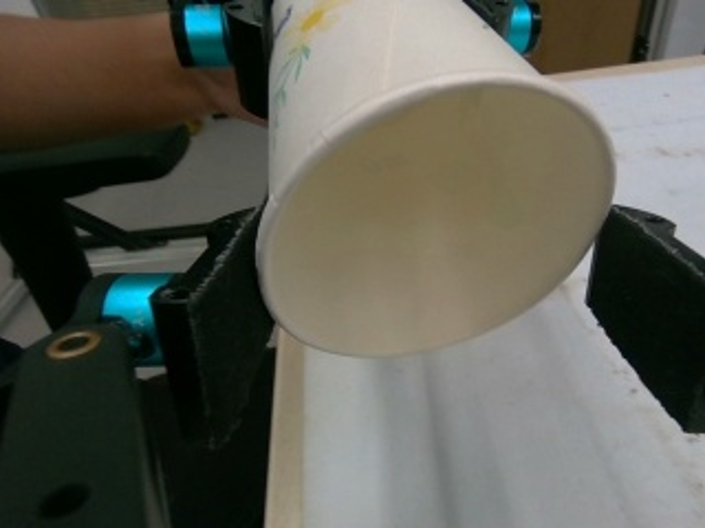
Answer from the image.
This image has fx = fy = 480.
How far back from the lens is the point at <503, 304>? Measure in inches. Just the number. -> 4.5
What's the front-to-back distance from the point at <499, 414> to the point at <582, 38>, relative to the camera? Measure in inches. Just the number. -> 58.7
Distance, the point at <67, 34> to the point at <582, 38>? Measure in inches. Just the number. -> 73.4
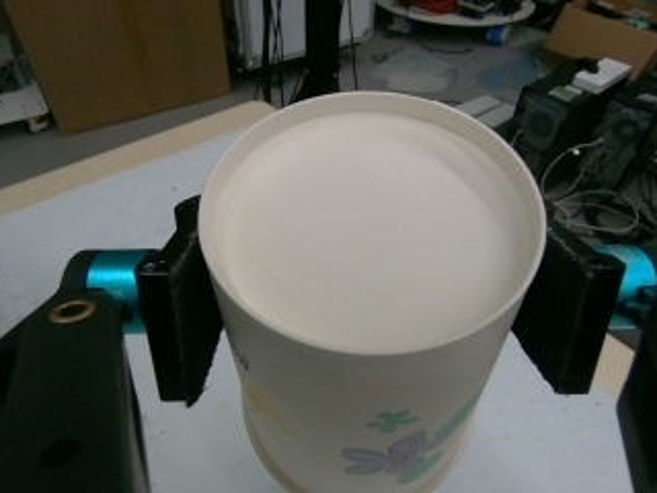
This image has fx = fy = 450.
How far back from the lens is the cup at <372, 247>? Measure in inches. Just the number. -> 3.1
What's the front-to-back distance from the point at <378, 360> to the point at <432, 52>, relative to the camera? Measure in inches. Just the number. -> 94.9
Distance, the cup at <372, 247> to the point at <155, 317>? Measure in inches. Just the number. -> 1.6
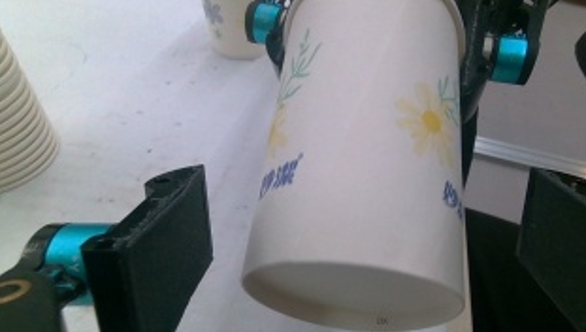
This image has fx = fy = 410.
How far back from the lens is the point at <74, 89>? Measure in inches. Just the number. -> 13.1
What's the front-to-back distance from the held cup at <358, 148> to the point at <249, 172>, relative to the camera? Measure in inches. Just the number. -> 6.9
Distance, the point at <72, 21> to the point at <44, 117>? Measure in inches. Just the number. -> 7.3
